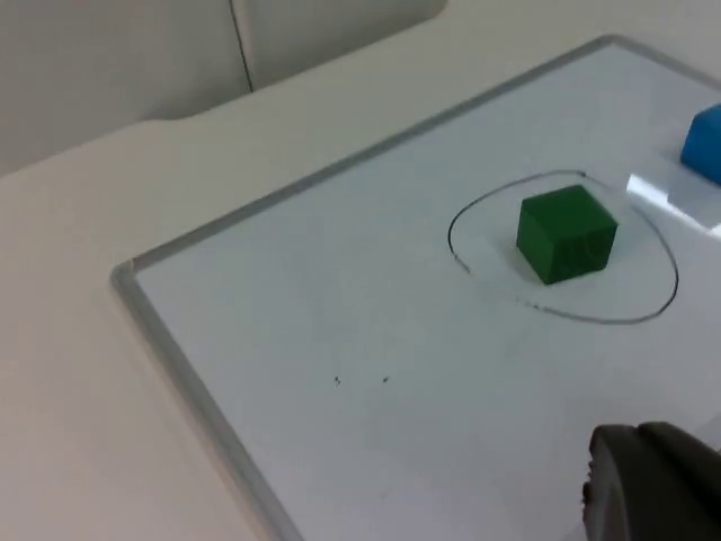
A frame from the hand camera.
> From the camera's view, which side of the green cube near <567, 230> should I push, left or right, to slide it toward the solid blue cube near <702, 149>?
left
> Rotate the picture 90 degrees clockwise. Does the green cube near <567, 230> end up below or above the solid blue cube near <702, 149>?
above
